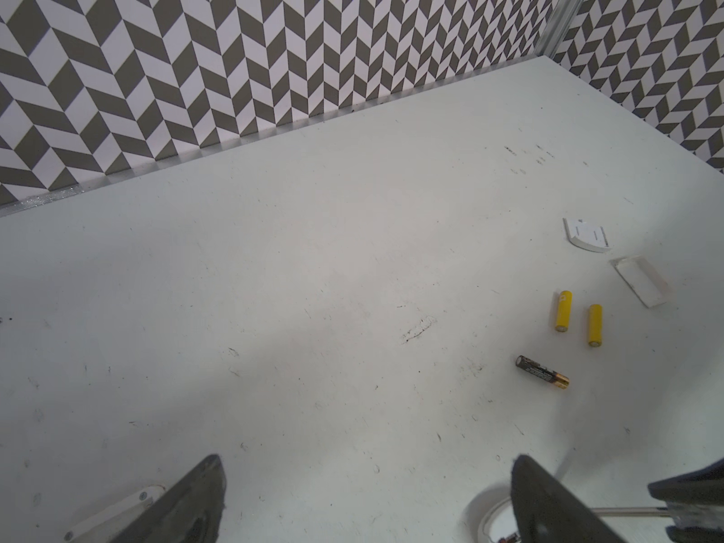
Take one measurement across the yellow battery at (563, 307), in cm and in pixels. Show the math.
Physical size ≈ 4.3 cm
Opposite edges: (561, 331), (566, 290)
Apparent size = √((566 - 561)² + (331 - 290)²) = 41 px
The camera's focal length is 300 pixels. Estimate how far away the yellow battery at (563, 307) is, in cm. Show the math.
Depth = focal length × physical size / apparent size = 300 × 4.3 / 41 = 31.5 cm
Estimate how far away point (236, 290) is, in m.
0.271
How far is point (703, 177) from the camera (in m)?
0.475
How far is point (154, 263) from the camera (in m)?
0.274
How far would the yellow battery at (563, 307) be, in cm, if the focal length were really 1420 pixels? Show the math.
Depth = focal length × physical size / apparent size = 1420 × 4.3 / 41 = 148.9 cm
